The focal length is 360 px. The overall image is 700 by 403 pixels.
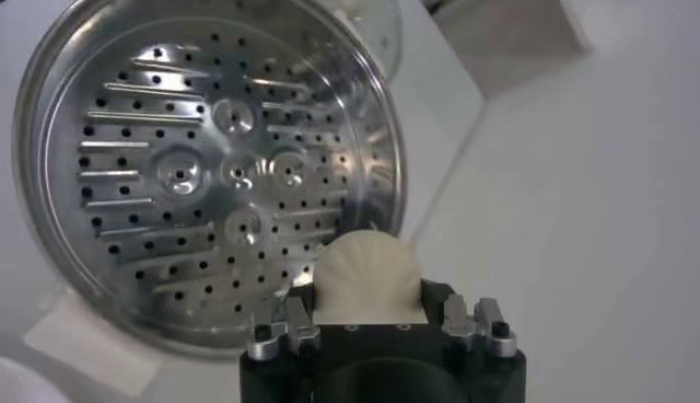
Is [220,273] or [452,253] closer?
[220,273]

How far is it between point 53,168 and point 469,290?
491 millimetres

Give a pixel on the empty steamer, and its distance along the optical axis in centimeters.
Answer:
(209, 164), 32.3 centimeters

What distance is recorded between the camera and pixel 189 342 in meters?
0.249

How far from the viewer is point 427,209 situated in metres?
0.680

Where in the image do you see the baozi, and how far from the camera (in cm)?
[366,277], 22.2 cm

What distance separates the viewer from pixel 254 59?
1.156ft

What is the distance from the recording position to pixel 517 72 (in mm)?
811

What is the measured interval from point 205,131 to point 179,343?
0.179m

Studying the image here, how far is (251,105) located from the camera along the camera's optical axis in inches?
13.69

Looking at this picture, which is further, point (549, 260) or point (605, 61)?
point (605, 61)

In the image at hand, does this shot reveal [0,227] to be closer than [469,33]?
Yes

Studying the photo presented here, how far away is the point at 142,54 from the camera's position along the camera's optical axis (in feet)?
0.964

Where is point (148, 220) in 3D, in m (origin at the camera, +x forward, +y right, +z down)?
(0.294, -0.168, 0.010)

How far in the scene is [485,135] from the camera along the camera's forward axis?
736 millimetres

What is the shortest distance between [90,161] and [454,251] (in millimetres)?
497

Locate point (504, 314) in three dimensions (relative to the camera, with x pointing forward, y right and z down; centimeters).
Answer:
(46.4, 19.7, 13.8)

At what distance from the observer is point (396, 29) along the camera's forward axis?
658 mm

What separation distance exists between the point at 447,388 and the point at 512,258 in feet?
1.409
